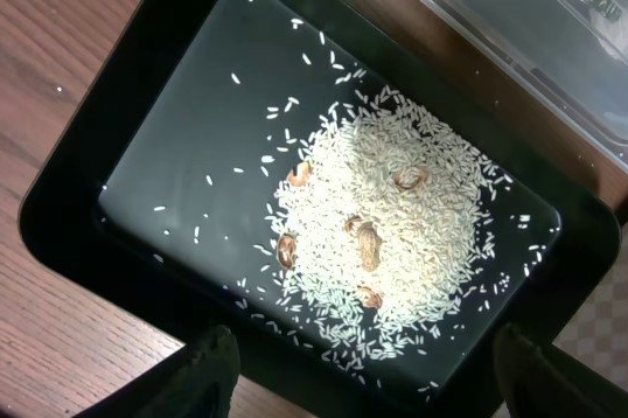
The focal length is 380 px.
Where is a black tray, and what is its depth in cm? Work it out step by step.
Position in the image: (118, 228)
Edges: (98, 78), (506, 319)
Size in pixels = √((506 − 98)² + (319 − 78)²) = 474 px
Physical size ≈ 26.4 cm
Depth = focal length × physical size / size in pixels = 380 × 26.4 / 474 = 21.2 cm
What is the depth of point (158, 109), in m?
0.211
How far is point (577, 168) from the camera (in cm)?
23.9
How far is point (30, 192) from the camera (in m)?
0.175
